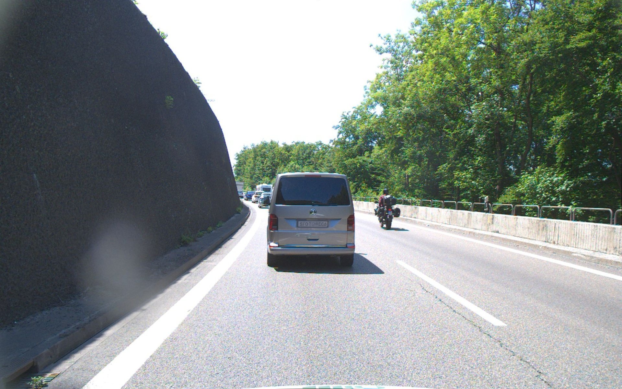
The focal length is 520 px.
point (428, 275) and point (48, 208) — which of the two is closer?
point (48, 208)

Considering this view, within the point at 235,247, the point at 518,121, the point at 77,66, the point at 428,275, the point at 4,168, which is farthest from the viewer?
the point at 518,121

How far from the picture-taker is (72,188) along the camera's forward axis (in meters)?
7.63

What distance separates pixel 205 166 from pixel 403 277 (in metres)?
13.6

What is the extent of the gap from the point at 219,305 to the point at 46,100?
3.77 m

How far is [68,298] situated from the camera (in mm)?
6667

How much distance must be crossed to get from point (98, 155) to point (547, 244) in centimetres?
1245

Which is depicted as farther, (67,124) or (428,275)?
(428,275)

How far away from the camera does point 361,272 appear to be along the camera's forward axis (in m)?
10.3

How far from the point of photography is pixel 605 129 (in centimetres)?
1875

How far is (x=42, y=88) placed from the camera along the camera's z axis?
7.54 meters

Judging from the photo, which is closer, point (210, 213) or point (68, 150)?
point (68, 150)

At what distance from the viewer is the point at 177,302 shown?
7.34 metres

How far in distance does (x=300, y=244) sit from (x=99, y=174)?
3860 mm

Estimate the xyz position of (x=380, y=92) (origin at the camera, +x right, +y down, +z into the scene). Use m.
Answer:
(6.50, -9.56, 52.96)

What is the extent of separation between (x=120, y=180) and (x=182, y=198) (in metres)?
5.22

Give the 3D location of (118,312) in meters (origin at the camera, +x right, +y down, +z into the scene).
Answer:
(-2.42, 1.41, 6.39)

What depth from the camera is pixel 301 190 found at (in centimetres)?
1033

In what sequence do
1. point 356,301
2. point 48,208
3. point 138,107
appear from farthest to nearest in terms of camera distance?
point 138,107 > point 356,301 > point 48,208

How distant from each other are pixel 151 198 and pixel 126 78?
2844 mm

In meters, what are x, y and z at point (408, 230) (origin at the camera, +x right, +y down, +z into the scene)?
(4.11, 1.65, 23.32)

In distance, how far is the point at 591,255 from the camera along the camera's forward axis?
13093 mm

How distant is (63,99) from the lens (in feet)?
26.8
